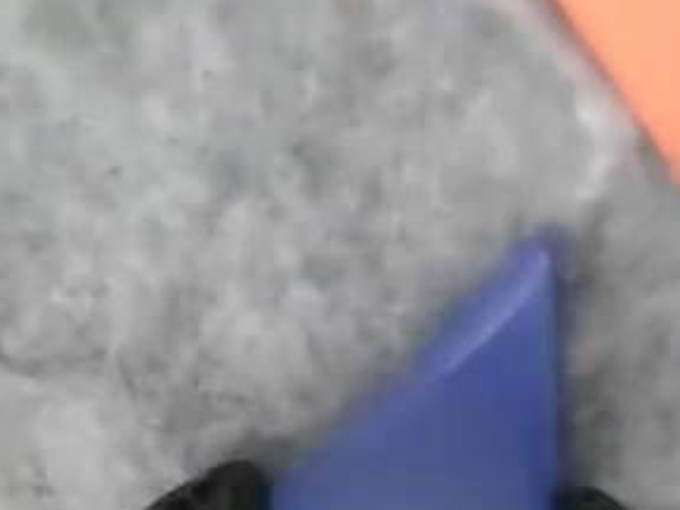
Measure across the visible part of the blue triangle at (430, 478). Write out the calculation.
Actual span ≈ 3.1 cm
Endpoints: (287, 470), (558, 486)
Apparent span = √((558 - 287)² + (486 - 470)²) = 271 px
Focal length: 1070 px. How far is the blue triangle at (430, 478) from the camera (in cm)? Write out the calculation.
Distance from the camera = focal length × actual span / apparent span = 1070 × 3.1 / 271 = 12.2 cm
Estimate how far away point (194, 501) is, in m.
0.116
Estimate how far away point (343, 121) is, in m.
0.106
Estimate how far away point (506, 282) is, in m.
0.112
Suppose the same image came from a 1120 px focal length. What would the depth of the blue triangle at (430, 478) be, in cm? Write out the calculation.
Distance from the camera = focal length × actual span / apparent span = 1120 × 3.1 / 271 = 12.8 cm
